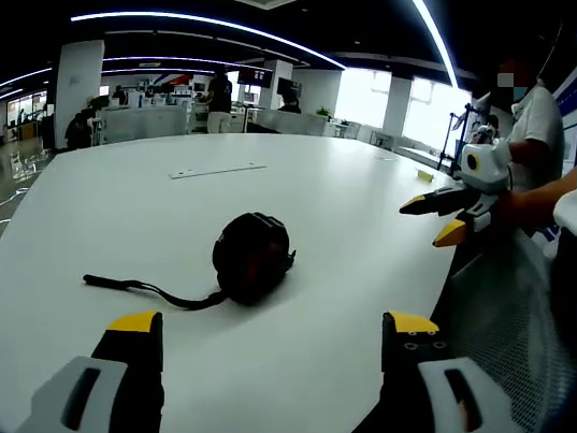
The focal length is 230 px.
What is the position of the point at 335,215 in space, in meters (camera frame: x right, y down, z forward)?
(0.098, -0.002, 0.465)

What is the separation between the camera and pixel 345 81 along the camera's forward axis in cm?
568.3

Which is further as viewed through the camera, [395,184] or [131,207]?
[395,184]

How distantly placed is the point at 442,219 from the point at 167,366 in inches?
28.27

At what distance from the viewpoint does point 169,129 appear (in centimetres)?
98.7

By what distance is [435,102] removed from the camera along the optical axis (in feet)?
13.34

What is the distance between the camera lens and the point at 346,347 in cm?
19.6

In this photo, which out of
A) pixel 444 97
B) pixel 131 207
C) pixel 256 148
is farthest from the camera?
pixel 444 97

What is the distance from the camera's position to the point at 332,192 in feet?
1.91

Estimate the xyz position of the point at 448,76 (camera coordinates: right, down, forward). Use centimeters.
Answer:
(386.3, -331.5, 364.1)

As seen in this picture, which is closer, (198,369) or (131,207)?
(198,369)

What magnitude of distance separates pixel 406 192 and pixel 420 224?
266mm

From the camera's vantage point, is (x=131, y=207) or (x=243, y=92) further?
(x=243, y=92)

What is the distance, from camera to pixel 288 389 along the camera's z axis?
0.495 ft

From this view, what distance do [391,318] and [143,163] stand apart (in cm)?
70.6

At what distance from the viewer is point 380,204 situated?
570 millimetres

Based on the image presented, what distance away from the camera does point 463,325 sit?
21.2cm

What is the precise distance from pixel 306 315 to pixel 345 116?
6588 mm

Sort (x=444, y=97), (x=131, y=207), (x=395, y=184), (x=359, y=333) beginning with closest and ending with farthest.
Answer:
(x=359, y=333) < (x=131, y=207) < (x=395, y=184) < (x=444, y=97)

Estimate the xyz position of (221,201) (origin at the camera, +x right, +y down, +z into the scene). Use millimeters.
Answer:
(-131, -29, 433)

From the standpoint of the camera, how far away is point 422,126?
14.397 ft

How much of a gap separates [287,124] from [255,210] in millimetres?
1919

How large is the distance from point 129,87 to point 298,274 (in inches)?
292.27
